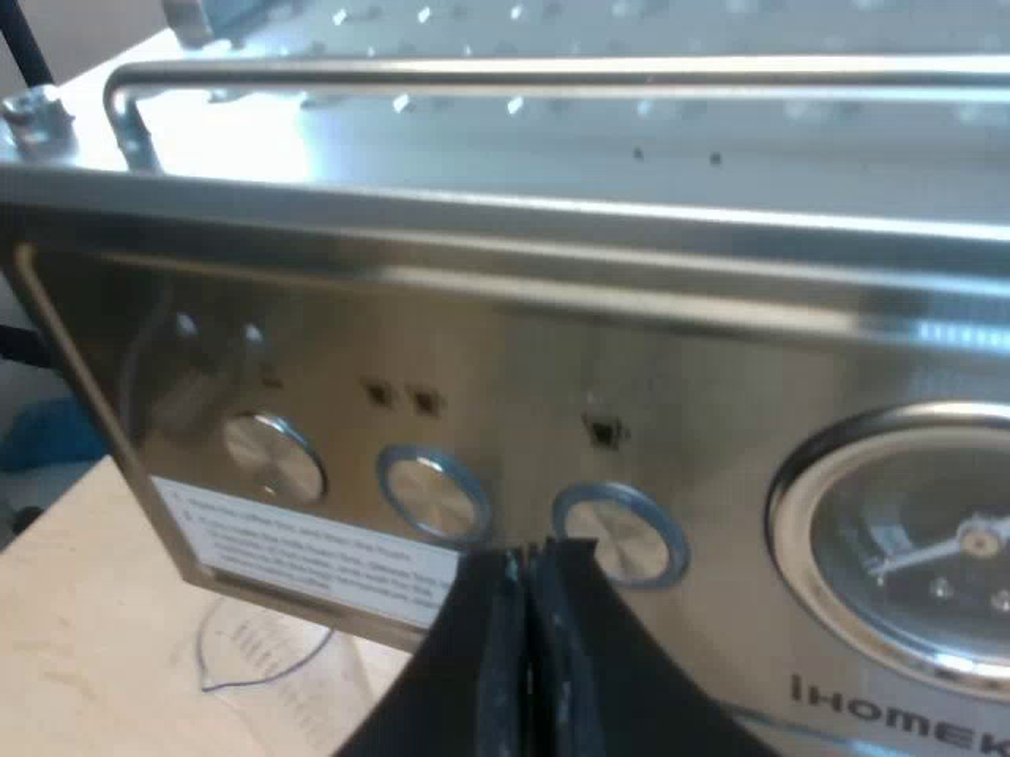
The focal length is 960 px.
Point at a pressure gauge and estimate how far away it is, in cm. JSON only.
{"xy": [933, 552], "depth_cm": 11.5}
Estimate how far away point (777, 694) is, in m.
0.138
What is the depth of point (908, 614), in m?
0.121
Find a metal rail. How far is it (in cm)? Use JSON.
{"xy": [553, 71], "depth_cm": 11.7}
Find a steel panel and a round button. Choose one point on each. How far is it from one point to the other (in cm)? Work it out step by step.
Steel panel: pixel (553, 363), depth: about 11.7 cm
Round button: pixel (620, 536), depth: about 13.2 cm
Offset in the image plane: about 2.5 cm
Depth offset = 13.2 - 11.7 = 1.5 cm
Total distance = sqrt(offset in the image plane^2 + depth offset^2) = sqrt(2.5^2 + 1.5^2) = 2.9 cm
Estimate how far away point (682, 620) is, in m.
0.138
